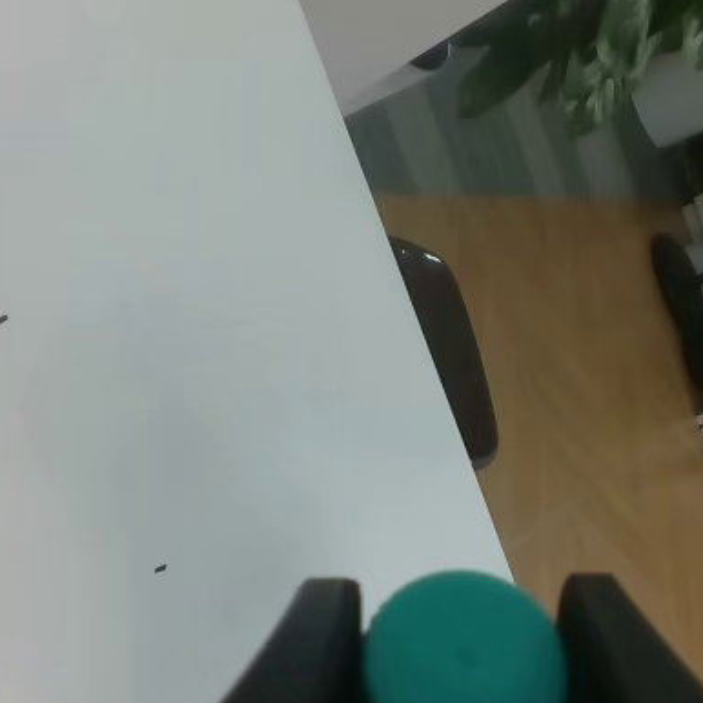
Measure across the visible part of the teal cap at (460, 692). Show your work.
Physical size ≈ 1.9 cm
Edges: (363, 692), (565, 692)
Size in the image = 565 − 363 = 202 px
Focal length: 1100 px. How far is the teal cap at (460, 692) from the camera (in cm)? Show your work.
Depth = focal length × physical size ÷ size in the image = 1100 × 1.9 ÷ 202 = 10.3 cm
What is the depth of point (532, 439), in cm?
255.8
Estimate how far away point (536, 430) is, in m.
2.588
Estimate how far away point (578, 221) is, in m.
3.221
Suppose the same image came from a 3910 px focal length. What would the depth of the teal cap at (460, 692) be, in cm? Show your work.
Depth = focal length × physical size ÷ size in the image = 3910 × 1.9 ÷ 202 = 36.8 cm
